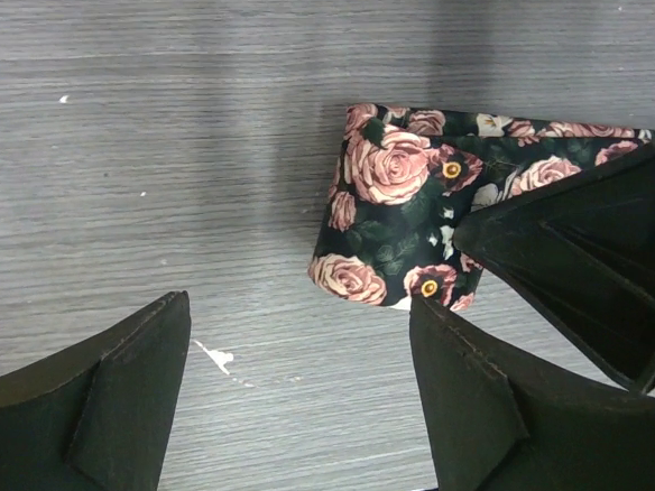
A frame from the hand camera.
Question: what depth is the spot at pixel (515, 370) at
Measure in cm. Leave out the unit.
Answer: 8.6

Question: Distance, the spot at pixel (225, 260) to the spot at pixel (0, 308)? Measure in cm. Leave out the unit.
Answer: 9.5

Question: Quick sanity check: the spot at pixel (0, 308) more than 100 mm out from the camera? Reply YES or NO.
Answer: YES

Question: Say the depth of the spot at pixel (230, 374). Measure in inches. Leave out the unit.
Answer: 9.0

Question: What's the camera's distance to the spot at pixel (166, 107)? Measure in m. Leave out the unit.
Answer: 0.188

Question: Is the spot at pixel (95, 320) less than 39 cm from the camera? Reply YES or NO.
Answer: YES

